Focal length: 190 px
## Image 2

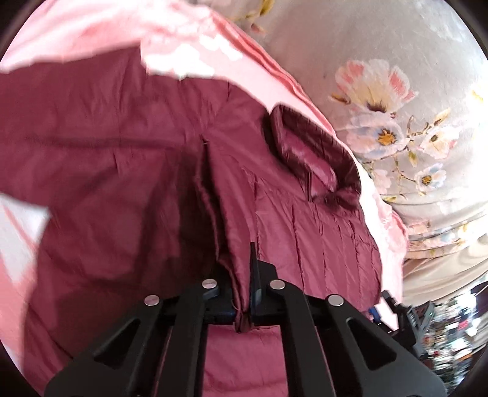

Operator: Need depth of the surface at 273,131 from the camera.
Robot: ~24.1 centimeters
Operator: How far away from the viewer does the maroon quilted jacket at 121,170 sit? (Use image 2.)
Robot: ~11.8 centimeters
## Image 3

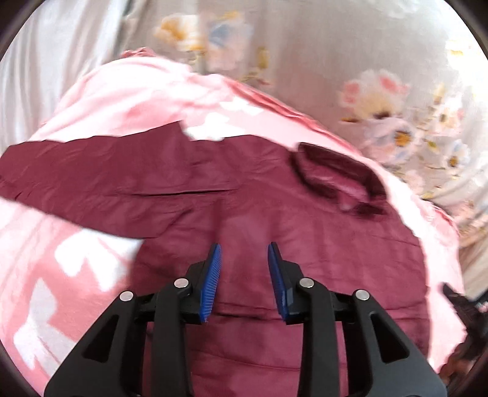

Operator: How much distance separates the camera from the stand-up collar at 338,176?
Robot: ~34.6 centimeters
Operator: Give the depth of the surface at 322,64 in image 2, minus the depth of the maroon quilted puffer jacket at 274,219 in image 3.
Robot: 8.6 centimeters
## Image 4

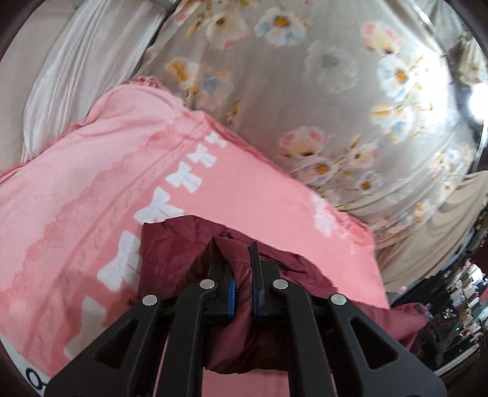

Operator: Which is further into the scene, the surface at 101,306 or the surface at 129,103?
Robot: the surface at 129,103
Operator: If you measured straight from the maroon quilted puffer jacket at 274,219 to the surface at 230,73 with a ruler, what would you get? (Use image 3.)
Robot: ~44.7 centimeters
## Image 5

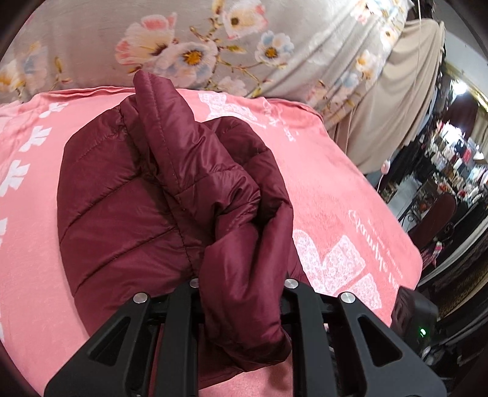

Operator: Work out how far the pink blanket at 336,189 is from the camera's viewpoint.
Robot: ~48.3 centimeters
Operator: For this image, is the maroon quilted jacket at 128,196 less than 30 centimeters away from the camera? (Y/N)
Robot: Y
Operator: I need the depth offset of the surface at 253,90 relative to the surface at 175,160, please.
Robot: ~56.6 centimeters
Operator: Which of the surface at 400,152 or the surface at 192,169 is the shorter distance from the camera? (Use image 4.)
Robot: the surface at 192,169
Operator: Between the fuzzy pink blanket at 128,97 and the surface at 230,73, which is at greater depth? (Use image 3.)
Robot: the surface at 230,73
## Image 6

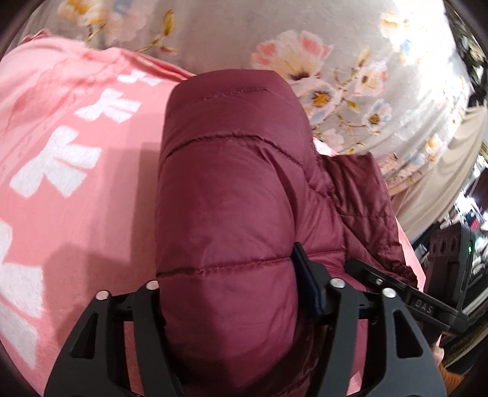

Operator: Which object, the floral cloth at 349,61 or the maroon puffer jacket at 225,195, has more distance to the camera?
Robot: the floral cloth
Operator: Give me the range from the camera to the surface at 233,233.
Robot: ~7.2 centimeters
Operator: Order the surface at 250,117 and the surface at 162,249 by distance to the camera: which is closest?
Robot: the surface at 162,249
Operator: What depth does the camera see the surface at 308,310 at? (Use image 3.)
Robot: ~6.1 centimeters
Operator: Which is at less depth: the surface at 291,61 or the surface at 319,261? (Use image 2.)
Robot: the surface at 319,261
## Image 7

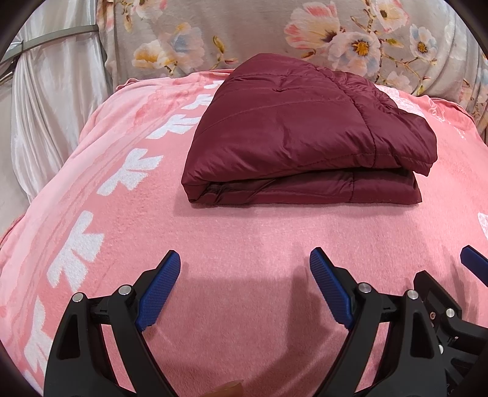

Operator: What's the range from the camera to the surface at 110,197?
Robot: ~20.8 centimeters
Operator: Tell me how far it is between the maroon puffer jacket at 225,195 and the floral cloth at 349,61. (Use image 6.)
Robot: ~56.2 centimeters
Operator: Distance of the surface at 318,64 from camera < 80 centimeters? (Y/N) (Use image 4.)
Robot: Y
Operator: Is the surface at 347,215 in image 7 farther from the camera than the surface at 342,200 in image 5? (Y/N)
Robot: N
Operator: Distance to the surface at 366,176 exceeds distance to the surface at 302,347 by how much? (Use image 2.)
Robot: ~49.4 centimeters
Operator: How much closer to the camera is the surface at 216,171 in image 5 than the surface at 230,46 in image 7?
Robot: 34.5 centimeters
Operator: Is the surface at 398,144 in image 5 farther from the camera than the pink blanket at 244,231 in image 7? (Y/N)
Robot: Y
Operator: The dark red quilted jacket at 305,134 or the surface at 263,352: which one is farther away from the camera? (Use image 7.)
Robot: the dark red quilted jacket at 305,134
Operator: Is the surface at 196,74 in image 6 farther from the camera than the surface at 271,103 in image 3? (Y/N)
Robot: N
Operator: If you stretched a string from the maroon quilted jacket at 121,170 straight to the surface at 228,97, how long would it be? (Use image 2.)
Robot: ~16.4 centimeters
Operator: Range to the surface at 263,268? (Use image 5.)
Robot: ~7.7 centimeters
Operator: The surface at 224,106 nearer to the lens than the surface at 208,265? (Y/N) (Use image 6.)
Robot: N
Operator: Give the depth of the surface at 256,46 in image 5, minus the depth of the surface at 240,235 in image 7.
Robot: 36.3 centimeters
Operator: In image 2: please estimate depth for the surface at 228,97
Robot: ~21.8 centimeters
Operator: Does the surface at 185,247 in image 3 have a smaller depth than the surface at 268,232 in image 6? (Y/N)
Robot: N
